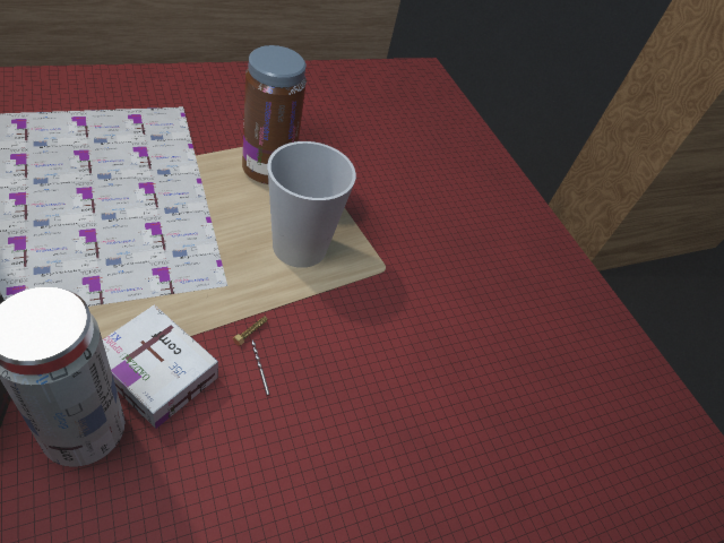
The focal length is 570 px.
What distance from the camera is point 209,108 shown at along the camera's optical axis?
29.18 inches

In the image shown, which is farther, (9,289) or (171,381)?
(9,289)

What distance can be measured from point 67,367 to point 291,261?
281 millimetres

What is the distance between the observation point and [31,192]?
1.940 feet

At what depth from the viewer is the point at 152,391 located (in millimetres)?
449

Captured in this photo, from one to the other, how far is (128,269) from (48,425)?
0.689 feet

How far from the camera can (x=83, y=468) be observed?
43.1 centimetres

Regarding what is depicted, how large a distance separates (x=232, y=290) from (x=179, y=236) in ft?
0.289

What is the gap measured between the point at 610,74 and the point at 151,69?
233.2 cm

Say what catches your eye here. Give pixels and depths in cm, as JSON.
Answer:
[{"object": "cup", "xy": [302, 215], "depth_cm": 52.5}, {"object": "box", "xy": [157, 364], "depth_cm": 46.5}, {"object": "jar", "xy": [60, 375], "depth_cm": 33.5}]

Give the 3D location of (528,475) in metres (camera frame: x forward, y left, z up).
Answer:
(0.497, -0.147, -0.179)

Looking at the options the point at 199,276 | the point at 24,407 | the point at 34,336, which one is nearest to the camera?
the point at 34,336

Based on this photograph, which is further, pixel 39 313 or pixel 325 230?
pixel 325 230

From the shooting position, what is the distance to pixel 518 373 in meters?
0.565

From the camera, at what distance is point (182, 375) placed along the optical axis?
46.3 centimetres

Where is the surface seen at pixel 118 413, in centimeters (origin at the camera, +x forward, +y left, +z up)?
(42.5, 18.3, -10.7)

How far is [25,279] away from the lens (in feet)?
1.720

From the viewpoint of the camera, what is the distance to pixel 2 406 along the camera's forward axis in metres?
0.438
